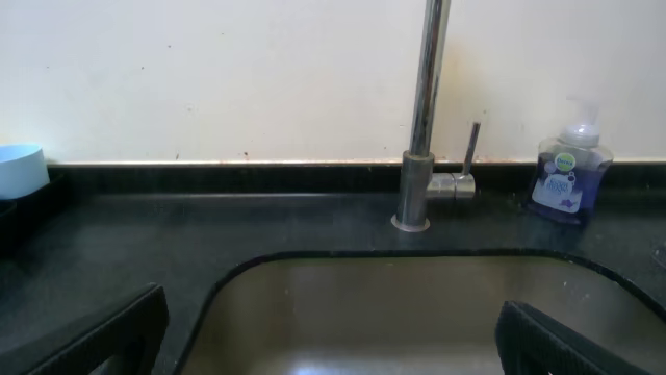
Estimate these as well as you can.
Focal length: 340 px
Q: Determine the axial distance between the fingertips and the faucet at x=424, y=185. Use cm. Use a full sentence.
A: The approach depth from the fingertips to the faucet at x=424, y=185 is about 29.0 centimeters.
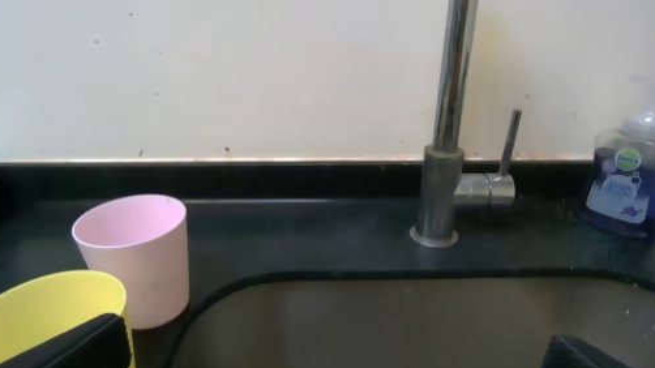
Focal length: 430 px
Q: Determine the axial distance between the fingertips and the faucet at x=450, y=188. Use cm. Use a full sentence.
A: The approach depth from the fingertips to the faucet at x=450, y=188 is about 29.0 centimeters.
